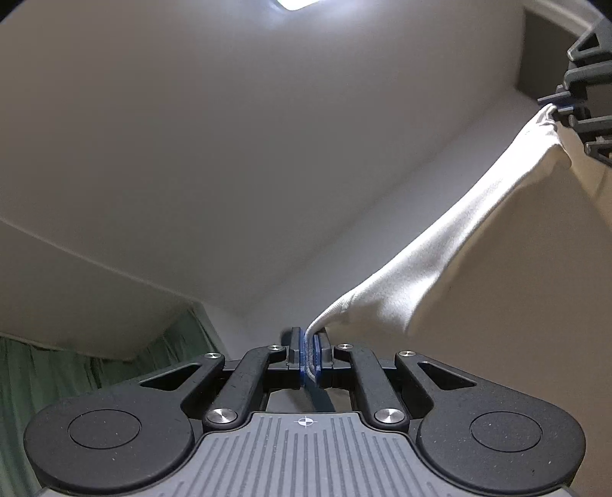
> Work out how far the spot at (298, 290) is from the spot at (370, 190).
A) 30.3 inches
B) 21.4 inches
A)
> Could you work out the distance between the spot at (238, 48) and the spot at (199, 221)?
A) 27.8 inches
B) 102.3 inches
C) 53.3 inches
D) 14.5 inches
A)
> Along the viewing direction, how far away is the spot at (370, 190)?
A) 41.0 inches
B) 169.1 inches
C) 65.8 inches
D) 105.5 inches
C)
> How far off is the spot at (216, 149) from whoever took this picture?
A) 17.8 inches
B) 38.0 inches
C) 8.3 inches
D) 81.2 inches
B)
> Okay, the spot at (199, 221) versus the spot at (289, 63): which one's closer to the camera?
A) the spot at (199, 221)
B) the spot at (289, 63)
B)
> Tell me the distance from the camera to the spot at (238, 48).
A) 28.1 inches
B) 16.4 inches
A)
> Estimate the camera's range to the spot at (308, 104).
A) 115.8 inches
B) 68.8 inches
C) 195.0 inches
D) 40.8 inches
D)
